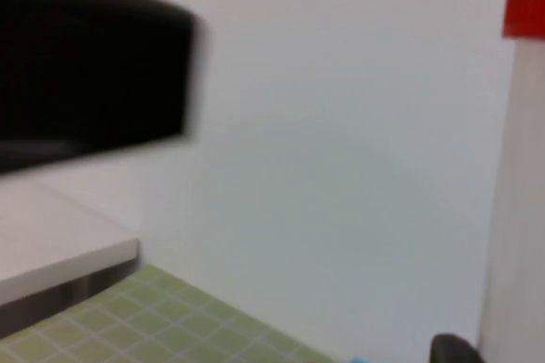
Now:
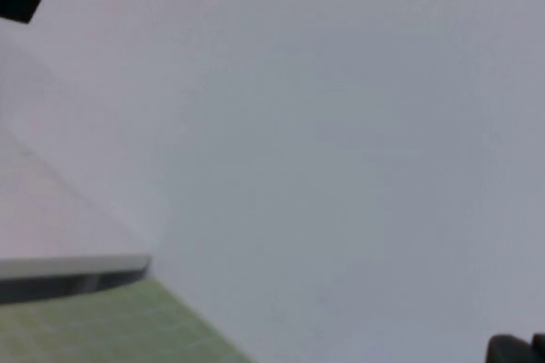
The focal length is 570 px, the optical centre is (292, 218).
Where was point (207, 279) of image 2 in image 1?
[209, 252]
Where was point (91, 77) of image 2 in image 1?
out of view
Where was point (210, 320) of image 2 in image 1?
[226, 299]
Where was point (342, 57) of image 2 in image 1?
out of view
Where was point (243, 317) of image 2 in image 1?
[263, 287]
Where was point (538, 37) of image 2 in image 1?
out of view
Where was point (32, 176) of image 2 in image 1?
out of view
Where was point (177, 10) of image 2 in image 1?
out of view
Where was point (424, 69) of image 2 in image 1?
out of view
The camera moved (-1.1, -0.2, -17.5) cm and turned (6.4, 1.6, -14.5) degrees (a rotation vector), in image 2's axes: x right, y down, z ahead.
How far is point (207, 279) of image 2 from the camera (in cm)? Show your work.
Same point in image 1: (209, 252)
Lens distortion: small
With the camera's turn undone = (209, 252) rotated by (-6.4, -1.6, 14.5) degrees = (178, 292)
Disparity in x = 178 - 207 = -29 px
Pixels from centre = 178 - 292 = -114 px
Depth = (focal length × move right - pixels from centre × move ahead) / disparity = (570 × (-1.1) - (-114) × (-17.5)) / (-29) = (-627 - 1995) / (-29) = -2622 / (-29) = 90.4 cm
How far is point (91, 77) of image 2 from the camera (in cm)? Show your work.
Same point in image 1: out of view, so can't triangulate
Depth ≈ 105.0 cm
